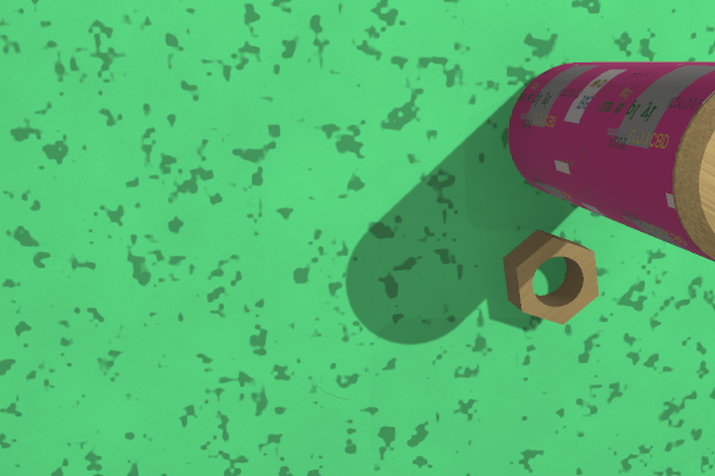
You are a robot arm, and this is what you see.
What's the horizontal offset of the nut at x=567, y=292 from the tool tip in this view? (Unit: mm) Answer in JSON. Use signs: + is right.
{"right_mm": 105}
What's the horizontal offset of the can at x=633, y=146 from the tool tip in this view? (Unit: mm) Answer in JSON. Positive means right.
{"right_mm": 84}
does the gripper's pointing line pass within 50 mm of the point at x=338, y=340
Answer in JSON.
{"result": true}
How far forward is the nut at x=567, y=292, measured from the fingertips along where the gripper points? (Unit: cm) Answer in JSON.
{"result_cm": 24.1}
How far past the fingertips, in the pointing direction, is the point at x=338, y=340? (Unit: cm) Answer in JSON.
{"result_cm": 24.4}
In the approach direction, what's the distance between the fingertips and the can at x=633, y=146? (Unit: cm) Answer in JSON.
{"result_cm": 13.6}
